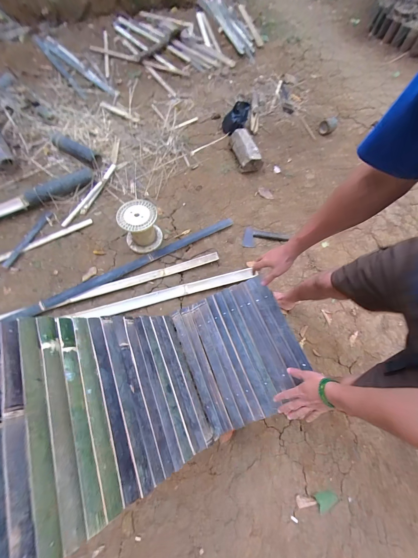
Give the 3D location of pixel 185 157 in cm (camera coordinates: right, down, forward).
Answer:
(-16.4, -85.0, 164.8)

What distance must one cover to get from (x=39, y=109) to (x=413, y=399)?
260.7cm

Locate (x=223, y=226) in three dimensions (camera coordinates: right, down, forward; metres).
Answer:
(0.086, -0.301, 1.361)

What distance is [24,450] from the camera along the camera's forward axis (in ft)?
1.30

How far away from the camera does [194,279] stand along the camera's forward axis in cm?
125.2

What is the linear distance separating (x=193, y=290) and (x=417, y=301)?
2.883 feet

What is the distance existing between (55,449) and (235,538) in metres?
0.84

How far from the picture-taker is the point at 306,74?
6.892ft

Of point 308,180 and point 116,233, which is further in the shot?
point 308,180

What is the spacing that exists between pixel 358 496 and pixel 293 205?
144.2 centimetres

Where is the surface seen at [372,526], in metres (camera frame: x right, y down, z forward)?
(0.616, 0.932, 0.890)

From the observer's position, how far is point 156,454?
54.2 cm

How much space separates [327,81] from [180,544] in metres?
3.20

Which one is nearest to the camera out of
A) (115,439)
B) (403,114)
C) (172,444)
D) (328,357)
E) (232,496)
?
(403,114)

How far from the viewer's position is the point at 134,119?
1823mm

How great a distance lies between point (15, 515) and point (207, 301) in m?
0.61

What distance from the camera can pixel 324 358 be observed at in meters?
1.13

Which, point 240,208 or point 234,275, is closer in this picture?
point 234,275

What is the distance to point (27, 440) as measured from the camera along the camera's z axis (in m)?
0.40

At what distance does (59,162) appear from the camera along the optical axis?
1557 mm

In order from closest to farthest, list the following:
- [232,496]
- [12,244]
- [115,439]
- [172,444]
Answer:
1. [115,439]
2. [172,444]
3. [232,496]
4. [12,244]

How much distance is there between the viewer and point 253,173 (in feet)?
5.30

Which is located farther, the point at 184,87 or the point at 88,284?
the point at 184,87
